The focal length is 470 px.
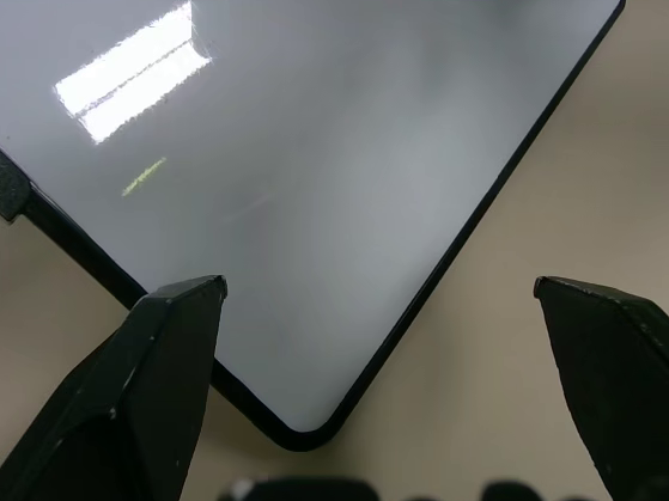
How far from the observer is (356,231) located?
0.14 m

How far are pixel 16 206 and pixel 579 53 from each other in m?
0.22

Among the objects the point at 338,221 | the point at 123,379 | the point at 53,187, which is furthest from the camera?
the point at 338,221

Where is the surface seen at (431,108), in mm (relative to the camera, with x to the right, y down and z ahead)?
(33, -48, 159)

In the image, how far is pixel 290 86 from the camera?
133mm

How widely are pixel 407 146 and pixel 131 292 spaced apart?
9.3 cm

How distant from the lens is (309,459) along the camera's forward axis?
0.13 meters

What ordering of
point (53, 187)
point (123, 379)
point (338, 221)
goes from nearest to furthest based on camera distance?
point (123, 379) < point (53, 187) < point (338, 221)

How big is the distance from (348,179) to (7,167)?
8.3 cm

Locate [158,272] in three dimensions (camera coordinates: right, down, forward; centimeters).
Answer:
(-4.0, 0.5, 10.8)

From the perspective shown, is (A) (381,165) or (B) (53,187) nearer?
(B) (53,187)

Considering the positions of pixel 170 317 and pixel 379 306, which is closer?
pixel 170 317

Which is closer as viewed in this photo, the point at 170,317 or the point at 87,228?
the point at 170,317

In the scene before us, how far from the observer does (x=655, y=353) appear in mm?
66

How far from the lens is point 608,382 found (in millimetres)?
77

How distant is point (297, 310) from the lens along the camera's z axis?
0.12 m

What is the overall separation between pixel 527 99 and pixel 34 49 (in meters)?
0.16

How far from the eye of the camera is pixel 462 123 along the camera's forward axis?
165 millimetres

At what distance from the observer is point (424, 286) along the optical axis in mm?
148

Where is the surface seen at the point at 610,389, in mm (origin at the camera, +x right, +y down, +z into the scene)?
(45, 23, 76)

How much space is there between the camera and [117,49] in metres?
0.11

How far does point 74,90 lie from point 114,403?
0.247 feet
